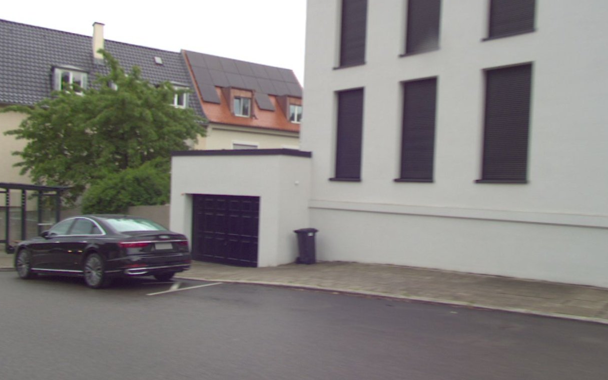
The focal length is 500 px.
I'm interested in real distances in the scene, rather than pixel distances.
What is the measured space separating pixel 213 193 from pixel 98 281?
5.02 m

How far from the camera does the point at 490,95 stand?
10.4 meters

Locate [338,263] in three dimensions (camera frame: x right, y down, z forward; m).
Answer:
(0.90, 1.87, 12.93)

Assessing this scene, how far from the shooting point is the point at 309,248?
13.0 meters

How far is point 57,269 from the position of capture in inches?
434

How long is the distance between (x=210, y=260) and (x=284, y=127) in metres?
18.0

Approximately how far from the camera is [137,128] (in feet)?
63.7

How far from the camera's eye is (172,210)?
50.8 feet

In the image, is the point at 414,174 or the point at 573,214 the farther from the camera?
the point at 414,174

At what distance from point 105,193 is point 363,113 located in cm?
951

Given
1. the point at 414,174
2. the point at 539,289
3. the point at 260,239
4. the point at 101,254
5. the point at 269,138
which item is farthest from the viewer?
the point at 269,138

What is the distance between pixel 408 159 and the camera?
11868 mm

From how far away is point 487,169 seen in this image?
10.4 meters

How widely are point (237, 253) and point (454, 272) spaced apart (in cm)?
627

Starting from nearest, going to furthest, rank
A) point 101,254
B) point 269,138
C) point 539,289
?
point 539,289, point 101,254, point 269,138

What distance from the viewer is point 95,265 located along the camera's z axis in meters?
10.1

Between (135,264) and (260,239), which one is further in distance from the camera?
(260,239)

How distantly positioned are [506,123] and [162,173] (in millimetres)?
12448

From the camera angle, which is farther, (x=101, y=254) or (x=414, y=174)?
(x=414, y=174)

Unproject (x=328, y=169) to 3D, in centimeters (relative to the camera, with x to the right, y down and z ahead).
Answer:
(65, -53, 1346)

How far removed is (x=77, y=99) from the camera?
19535mm

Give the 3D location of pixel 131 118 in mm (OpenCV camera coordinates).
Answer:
(-6494, -2599, 19127)

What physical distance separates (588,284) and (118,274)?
8.81m
